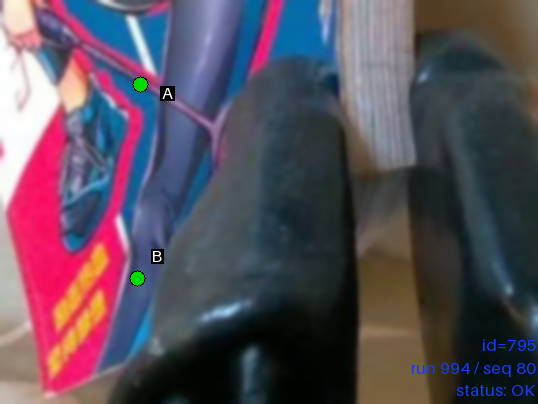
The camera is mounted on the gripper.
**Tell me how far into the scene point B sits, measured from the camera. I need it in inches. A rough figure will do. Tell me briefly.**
7 in or so.

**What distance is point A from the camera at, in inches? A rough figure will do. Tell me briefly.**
Somewhere near 6 in.

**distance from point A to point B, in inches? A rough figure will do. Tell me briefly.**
My estimate is 2 in.

